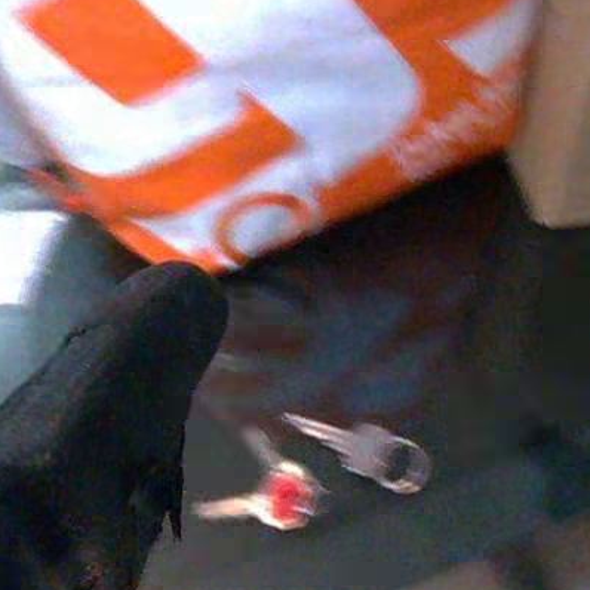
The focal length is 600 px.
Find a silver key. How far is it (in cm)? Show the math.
Pixel: (368, 446)
Endpoints: (284, 413), (429, 478)
Span in the image = sqrt((429 - 284)^2 + (478 - 413)^2) = 159 px
Actual span: about 7.8 cm
Depth = focal length * actual span / span in the image = 600 * 7.8 / 159 = 29.4 cm
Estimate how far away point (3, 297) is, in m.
0.370
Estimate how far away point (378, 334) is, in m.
0.337
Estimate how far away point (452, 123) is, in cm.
35.1
